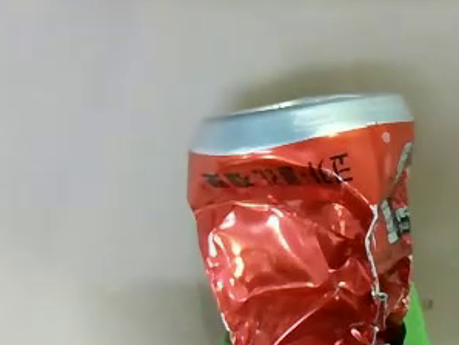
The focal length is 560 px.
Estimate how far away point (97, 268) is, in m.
0.156
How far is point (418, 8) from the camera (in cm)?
13.6
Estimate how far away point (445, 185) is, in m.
0.148
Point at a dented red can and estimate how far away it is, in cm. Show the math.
Location: (298, 194)
Opposite edges: (217, 301), (407, 301)
Size in the image = 407 - 217 = 190 px
True size ≈ 4.3 cm
Distance from the camera = focal length * true size / size in the image = 560 * 4.3 / 190 = 12.7 cm
